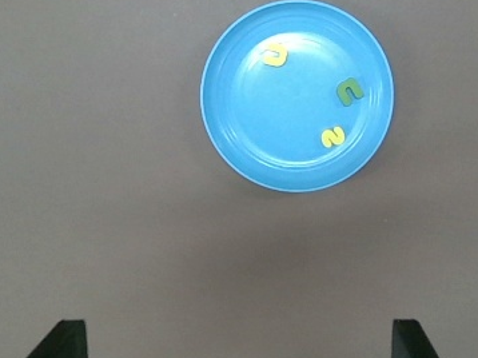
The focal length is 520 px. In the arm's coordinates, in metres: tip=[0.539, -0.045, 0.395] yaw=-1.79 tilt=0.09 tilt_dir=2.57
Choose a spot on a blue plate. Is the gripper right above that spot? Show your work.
Blue plate: pixel (270, 131)
Where the gripper would land: (275, 130)
Gap right in the picture ≈ -0.006 m
Gap up in the picture ≈ -0.002 m
Picture right, in the arm's axes = (cos(yaw), sin(yaw)) = (cos(-1.79), sin(-1.79)) = (-0.217, -0.976)
Picture up, in the arm's axes = (-sin(yaw), cos(yaw)) = (0.976, -0.217)
Move = gap right * picture right + gap up * picture up = -0.006 * (-0.217, -0.976) + (-0.002) * (0.976, -0.217) = (-0.001, 0.006) m
Goal = tip + move = (0.539, -0.045) + (-0.001, 0.006) = (0.538, -0.039) m
Length of the move = sqrt((-0.001)^2 + 0.006^2) = 0.006 m
Lined up (within 0.02 m)? 0.006 < 0.02, so yes
